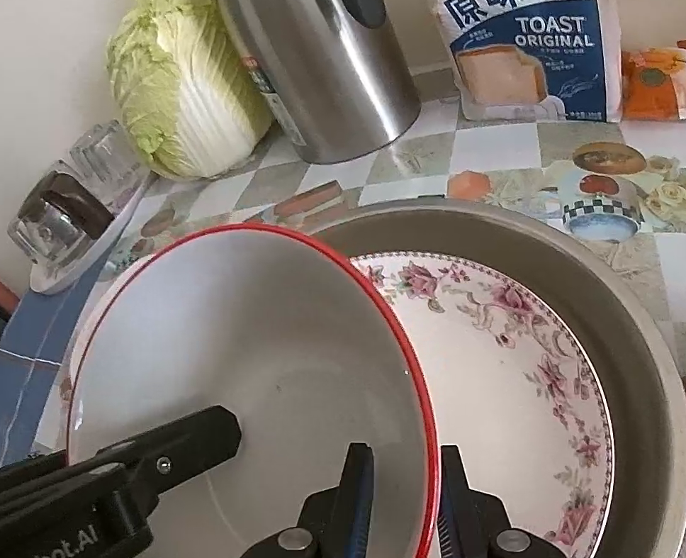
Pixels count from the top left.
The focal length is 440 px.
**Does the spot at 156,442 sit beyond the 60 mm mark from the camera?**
yep

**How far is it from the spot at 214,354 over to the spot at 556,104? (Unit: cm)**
29.7 cm

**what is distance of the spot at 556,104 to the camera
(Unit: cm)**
28.7 cm

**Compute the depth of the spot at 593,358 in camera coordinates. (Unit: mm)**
140 mm

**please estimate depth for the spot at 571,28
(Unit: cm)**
22.8 cm

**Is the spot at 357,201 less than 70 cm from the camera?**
yep

